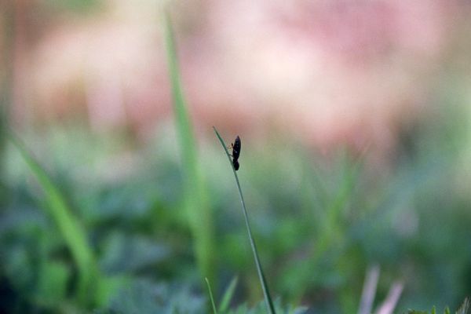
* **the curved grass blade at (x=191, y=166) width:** 0.5 centimeters
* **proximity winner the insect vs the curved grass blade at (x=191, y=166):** the insect
